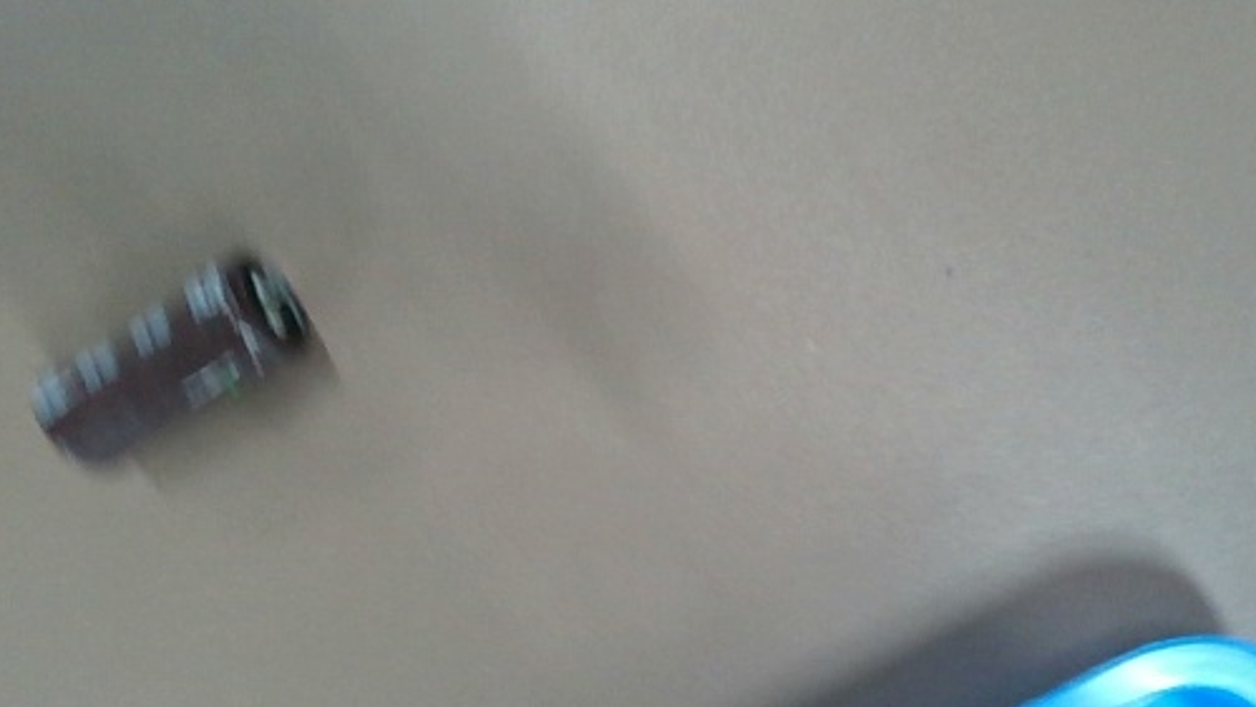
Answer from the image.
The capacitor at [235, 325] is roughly 2.6 cm across.
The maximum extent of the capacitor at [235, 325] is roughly 6.8 cm.
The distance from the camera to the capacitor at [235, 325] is 23.3 cm.
